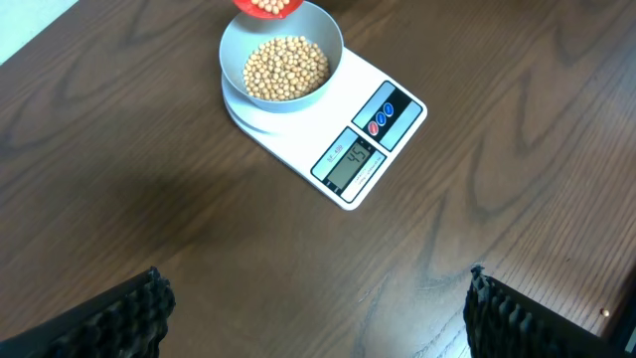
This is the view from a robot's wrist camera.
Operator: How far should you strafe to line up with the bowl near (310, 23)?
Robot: 1.0 centimeters left.
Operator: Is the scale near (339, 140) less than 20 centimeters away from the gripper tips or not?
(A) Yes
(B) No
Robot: B
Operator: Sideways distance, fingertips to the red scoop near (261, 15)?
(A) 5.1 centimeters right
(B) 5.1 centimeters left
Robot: B
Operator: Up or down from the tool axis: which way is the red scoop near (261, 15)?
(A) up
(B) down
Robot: A
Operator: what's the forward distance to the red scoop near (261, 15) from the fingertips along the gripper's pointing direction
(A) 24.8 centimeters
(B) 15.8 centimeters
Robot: A
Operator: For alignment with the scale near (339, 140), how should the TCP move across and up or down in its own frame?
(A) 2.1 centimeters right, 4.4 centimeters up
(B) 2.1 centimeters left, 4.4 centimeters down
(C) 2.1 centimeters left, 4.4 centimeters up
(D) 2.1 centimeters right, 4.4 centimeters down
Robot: D
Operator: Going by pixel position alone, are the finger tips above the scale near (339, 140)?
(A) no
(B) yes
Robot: A
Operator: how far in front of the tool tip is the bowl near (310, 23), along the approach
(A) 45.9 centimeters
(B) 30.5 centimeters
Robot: B
